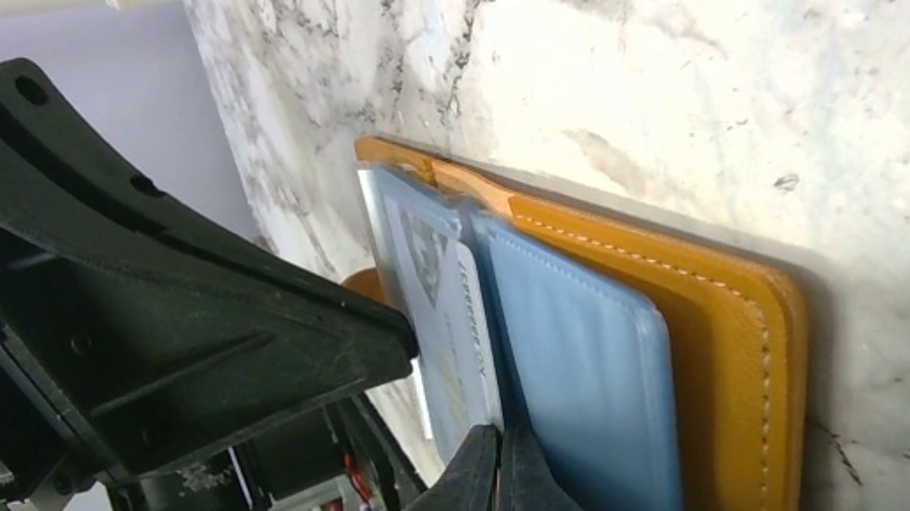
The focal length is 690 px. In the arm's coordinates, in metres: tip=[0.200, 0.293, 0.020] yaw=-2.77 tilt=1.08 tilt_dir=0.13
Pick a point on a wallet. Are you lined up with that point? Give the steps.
Wallet: at (733, 311)
Spot straight below the gripper: (544, 425)
Offset right in the image ≈ 0.052 m
Offset up in the image ≈ 0.064 m
Image right, in the arm's axes = (cos(yaw), sin(yaw)) = (cos(-2.77), sin(-2.77)) = (-0.932, -0.363)
Image up, in the arm's axes = (-sin(yaw), cos(yaw)) = (0.363, -0.932)
Move = offset right × image right + offset up × image up = 0.052 × (-0.932, -0.363) + 0.064 × (0.363, -0.932) = (-0.025, -0.079) m
Goal = tip + move = (0.200, 0.293) + (-0.025, -0.079) = (0.175, 0.214) m
Length of the move = √((-0.025)² + (-0.079)²) = 0.083 m
Lined up (within 0.02 m)? 0.083 ≥ 0.02, so no
